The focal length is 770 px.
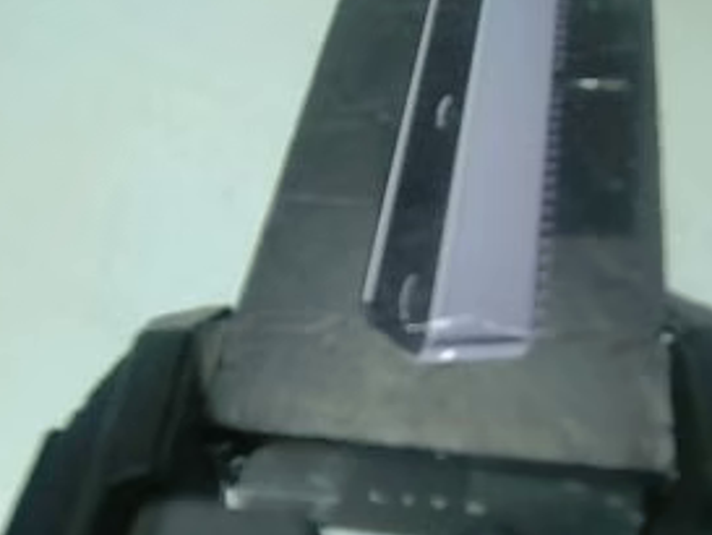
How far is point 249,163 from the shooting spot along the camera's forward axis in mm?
320

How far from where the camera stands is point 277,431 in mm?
87

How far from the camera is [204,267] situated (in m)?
0.276

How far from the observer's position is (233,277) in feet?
0.903

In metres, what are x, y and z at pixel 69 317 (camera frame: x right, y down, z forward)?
(-0.089, 0.016, 0.250)

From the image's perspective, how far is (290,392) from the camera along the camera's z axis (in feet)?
0.295

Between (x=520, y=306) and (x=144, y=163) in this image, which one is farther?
(x=144, y=163)

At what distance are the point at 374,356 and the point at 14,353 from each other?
0.179m

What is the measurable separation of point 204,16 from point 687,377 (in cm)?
34.6

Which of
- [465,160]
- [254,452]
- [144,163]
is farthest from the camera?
[144,163]

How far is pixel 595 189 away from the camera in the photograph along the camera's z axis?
10.5 centimetres

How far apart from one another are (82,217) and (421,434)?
225 mm

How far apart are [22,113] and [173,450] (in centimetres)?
26.7

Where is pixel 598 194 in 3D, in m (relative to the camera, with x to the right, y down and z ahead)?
(0.033, -0.010, 0.104)

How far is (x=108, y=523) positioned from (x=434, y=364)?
0.039 metres

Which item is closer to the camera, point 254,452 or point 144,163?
point 254,452

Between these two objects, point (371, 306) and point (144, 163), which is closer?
point (371, 306)

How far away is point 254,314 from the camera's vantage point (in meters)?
0.098

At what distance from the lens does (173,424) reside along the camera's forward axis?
0.083 metres

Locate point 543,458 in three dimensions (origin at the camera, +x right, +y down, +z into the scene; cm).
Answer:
(2.0, 2.1, 8.1)

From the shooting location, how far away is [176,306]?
0.853 feet

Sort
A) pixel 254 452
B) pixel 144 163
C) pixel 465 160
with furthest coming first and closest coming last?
pixel 144 163 > pixel 465 160 > pixel 254 452
